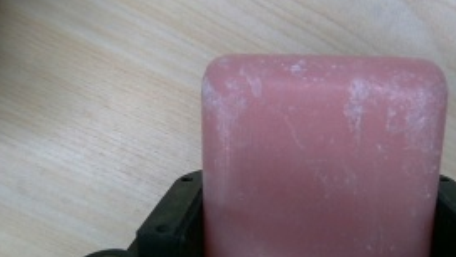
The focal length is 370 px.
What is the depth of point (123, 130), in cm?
15.4
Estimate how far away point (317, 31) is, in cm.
14.4
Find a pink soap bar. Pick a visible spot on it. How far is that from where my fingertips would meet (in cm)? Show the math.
Where the fingertips would meet: pixel (308, 194), depth ≈ 11.2 cm
Pink soap bar: pixel (322, 125), depth ≈ 7.3 cm
Forward = object depth - fingertip depth = 7.3 - 11.2 = -3.9 cm
Right of the fingertips ≈ 0.0 cm
Down from the fingertips ≈ -1.6 cm
Total distance = √(forward² + right² + down²) = √((-3.9)² + 0.0² + (-1.6)²) = 4.2 cm
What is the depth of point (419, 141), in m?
0.07
